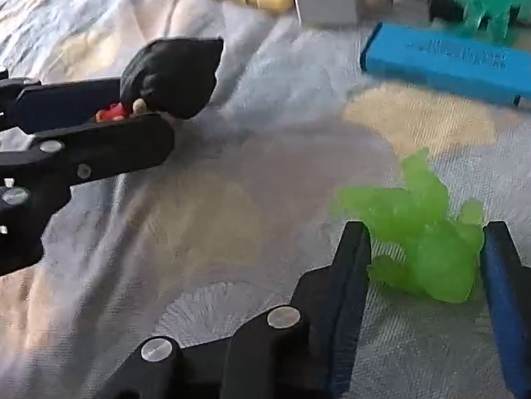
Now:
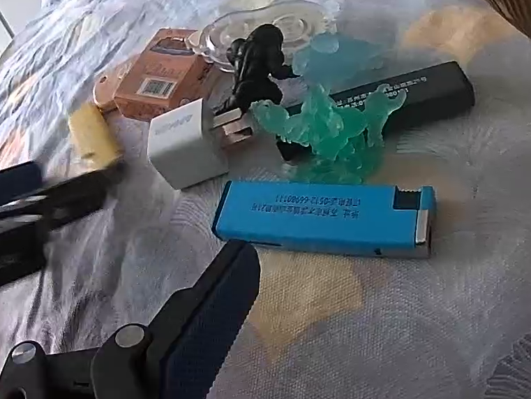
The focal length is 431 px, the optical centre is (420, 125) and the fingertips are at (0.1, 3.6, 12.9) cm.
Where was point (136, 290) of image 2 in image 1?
[255, 100]
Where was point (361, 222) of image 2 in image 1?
[507, 73]
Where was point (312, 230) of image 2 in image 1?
[462, 71]
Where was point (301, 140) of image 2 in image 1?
out of view
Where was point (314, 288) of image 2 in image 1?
[451, 122]
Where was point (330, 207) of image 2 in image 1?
[480, 57]
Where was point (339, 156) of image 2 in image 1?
[495, 20]
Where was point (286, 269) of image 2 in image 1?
[425, 103]
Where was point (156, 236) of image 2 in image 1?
[285, 60]
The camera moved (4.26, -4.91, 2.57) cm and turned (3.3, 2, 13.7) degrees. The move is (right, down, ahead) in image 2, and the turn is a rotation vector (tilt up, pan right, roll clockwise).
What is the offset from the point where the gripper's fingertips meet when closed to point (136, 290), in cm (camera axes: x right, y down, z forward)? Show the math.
Same point in image 1: (255, 100)
Lens distortion: too large to triangulate
Depth ≈ 13.7 cm
Right of the camera ≈ -11.5 cm
Down from the camera ≈ 6.6 cm
Offset = (right, down, depth) - fingertips = (-11.5, 6.6, 13.7) - (0.1, 3.6, 12.9) = (-11.6, 3.0, 0.8) cm
Is that point where the fingertips would close? no
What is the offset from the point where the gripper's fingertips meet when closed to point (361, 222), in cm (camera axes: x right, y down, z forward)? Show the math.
Same point in image 1: (507, 73)
Lens distortion: small
Corrected for the turn = (507, 73) rotated by (-3.3, -2, -13.7) degrees = (479, 81)
Disparity in y = 81 - 222 = -141 px
Pixels from centre = 81 - 125 = -44 px
Depth = (focal length × move down - pixels from centre × move ahead) / disparity = (431 × (-4.91) - (-44) × 2.57) / (-141) = (-2116.21 - (-113.08)) / (-141) = -2003.13 / (-141) = 14.2 cm
Right of the camera = (x - centre x) × depth / focal length = (361 - 420) × 14.2 / 431 = -1.9 cm
Down from the camera = (y - centre y) × depth / focal length = (222 - 125) × 14.2 / 431 = 3.2 cm
Offset = (right, down, depth) - fingertips = (-1.9, 3.2, 14.2) - (0.1, 3.6, 12.9) = (-2.0, -0.4, 1.3) cm
Is that point where the fingertips would close? maybe
